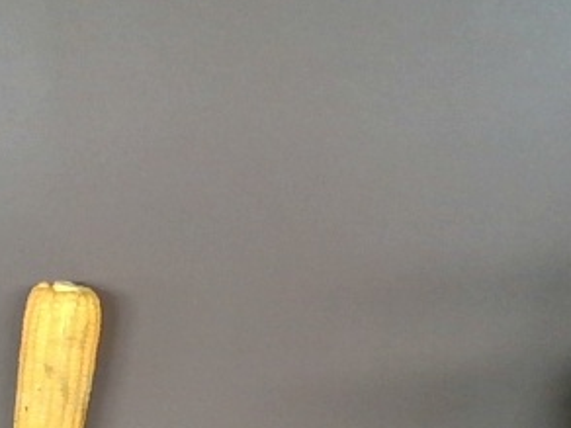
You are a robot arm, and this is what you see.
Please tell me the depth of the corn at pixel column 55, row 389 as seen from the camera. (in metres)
0.473 metres from the camera.

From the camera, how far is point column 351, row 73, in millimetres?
It's about 524 millimetres away.

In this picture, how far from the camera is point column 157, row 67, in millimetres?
508 millimetres or so.

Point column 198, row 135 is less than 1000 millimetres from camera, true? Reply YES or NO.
YES.

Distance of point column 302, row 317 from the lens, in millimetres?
About 534 millimetres.

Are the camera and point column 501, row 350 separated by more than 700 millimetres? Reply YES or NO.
NO.

